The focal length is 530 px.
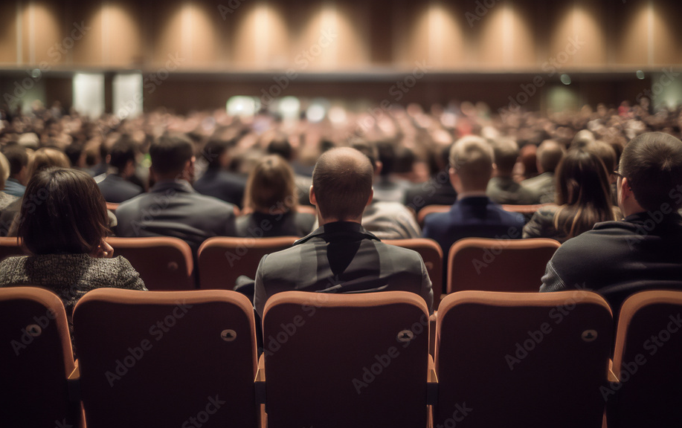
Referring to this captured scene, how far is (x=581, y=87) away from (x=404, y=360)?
55.7 feet

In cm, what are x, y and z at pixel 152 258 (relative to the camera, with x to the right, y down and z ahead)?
(-89, 21, 247)

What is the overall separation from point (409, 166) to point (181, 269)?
3074 mm

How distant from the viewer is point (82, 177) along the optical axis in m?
1.85

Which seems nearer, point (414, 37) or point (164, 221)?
point (164, 221)

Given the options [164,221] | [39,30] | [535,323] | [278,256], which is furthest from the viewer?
[39,30]

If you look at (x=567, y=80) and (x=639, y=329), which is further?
(x=567, y=80)

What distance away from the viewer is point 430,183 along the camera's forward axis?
4.33 metres

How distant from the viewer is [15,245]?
247cm

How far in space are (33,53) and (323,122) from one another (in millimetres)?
8341

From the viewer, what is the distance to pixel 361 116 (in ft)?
51.7

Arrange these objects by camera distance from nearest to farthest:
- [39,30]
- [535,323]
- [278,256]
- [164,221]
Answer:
[535,323], [278,256], [164,221], [39,30]

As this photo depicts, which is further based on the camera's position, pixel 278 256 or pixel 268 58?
pixel 268 58

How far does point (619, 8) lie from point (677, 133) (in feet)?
31.8

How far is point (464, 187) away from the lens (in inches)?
123

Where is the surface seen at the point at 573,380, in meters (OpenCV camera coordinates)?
(0.69, 0.49, 1.58)

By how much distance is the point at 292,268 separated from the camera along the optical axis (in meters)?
1.77

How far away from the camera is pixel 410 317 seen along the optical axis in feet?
4.92

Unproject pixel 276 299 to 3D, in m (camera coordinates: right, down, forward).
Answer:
(-0.19, 0.25, 1.51)

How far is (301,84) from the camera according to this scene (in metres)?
16.7

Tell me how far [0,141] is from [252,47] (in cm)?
917

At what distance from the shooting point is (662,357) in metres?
1.56

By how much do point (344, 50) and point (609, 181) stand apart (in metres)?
13.0
